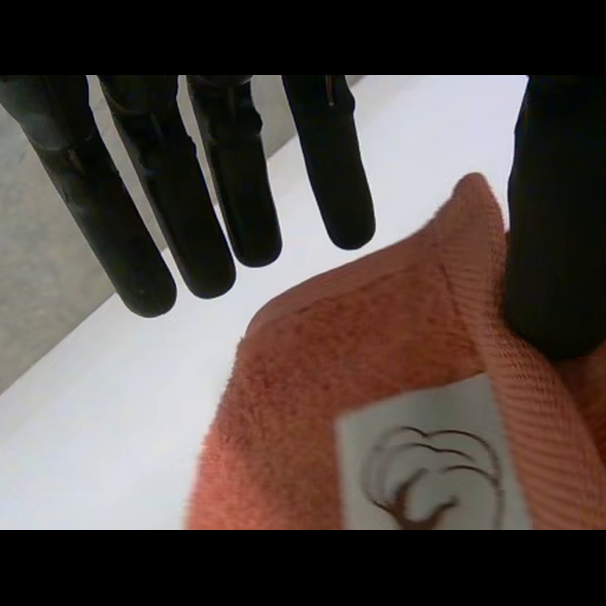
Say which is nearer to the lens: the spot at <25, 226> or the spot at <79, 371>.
the spot at <79, 371>
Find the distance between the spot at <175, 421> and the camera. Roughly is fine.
272 millimeters
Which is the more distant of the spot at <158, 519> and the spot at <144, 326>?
the spot at <144, 326>
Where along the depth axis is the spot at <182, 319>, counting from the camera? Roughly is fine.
379 millimeters
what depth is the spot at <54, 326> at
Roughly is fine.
574 millimeters
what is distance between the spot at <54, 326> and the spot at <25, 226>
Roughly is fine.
105 millimeters
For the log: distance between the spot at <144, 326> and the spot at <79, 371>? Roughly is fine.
72 millimeters
